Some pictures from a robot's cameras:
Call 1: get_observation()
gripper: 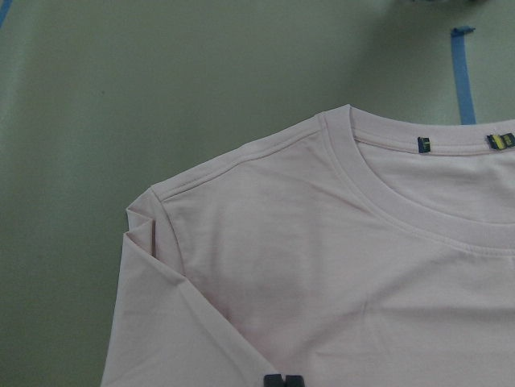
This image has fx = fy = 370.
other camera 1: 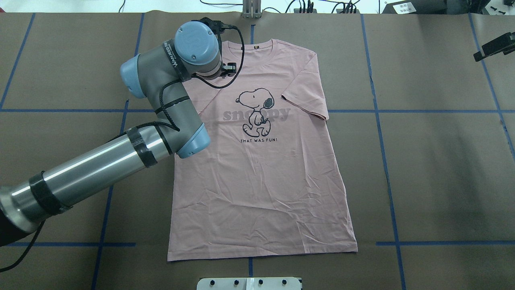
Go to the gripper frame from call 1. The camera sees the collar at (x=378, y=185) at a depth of 0.253 m.
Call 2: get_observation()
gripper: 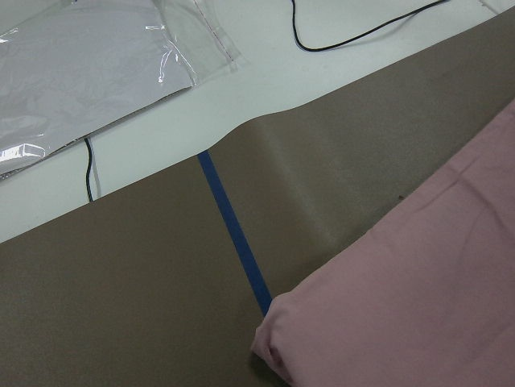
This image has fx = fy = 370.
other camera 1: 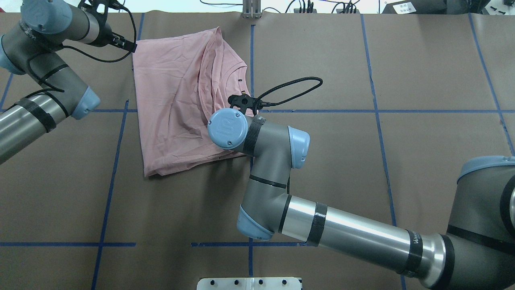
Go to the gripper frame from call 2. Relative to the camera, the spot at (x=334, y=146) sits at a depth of 0.304 m.
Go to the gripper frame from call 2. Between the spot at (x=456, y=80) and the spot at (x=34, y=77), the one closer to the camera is the spot at (x=456, y=80).
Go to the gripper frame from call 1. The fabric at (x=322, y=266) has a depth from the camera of 0.236 m.
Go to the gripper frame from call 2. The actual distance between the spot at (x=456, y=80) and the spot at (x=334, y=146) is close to 0.119 m.
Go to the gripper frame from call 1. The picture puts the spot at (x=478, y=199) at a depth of 0.244 m.
